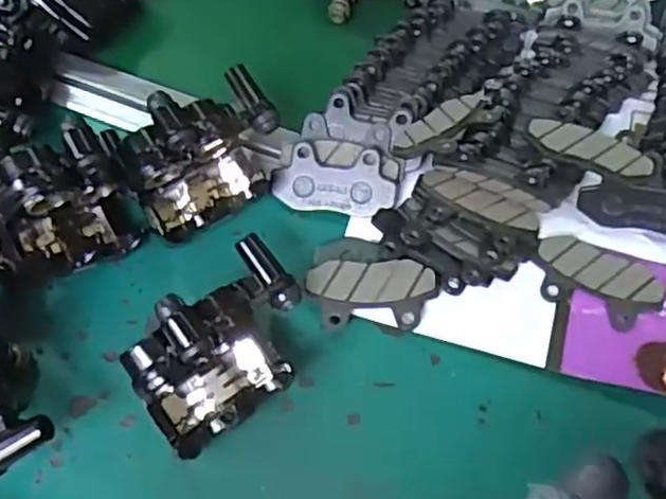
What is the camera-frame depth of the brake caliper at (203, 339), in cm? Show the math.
Opposite edges: (146, 408), (301, 289)
Actual size across the line of sight ≈ 9.5 cm
Apparent size = √((301 - 146)² + (408 - 289)²) = 195 px
Focal length ≈ 710 px
Distance = focal length × actual size / apparent size = 710 × 9.5 / 195 = 34.6 cm
